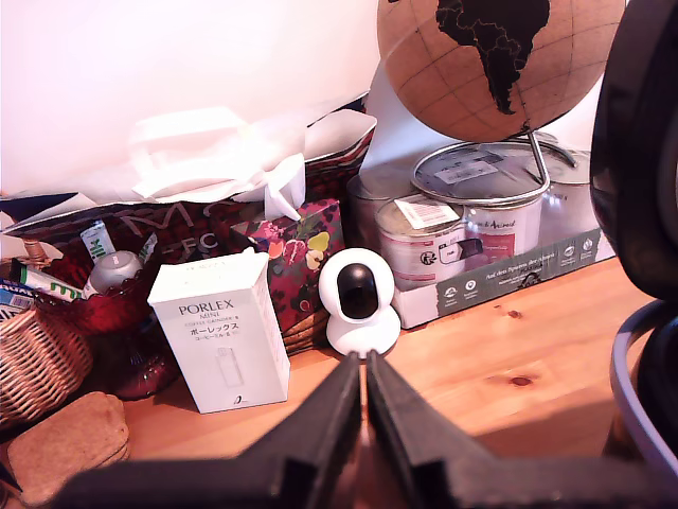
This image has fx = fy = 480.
[request] does pixel (378,369) sit further than 6 cm away from the lens
[reply] Yep
[request] how far apart pixel (462,443) and pixel (388,398)
Report lengths in cm. Tell me briefly.
[reply] Close to 2.1 cm.
[request] What's the distance from my viewpoint to pixel (462,443) in cm? Tell me briefly.
[reply] 8.3 cm or so.
[request] Distance from pixel (378,369) to pixel (268,443) in cm? Tell me briefly.
[reply] I'd say 3.9 cm.
[request] Could you work out the distance between pixel (293,434) and pixel (375,378) in cm? Tell me briefly.
[reply] The distance is about 2.9 cm.
